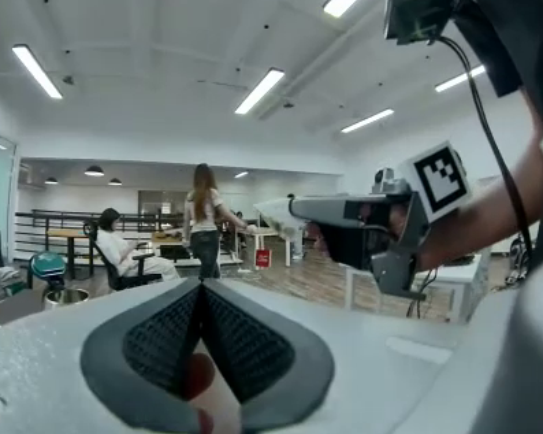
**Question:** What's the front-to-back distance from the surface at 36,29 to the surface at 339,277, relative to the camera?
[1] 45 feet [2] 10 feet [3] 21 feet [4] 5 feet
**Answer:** 2

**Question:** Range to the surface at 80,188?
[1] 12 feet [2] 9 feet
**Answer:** 1

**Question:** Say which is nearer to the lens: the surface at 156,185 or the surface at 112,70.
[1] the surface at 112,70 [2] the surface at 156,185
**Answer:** 1

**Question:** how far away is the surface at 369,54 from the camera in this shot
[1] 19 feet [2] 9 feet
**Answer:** 2

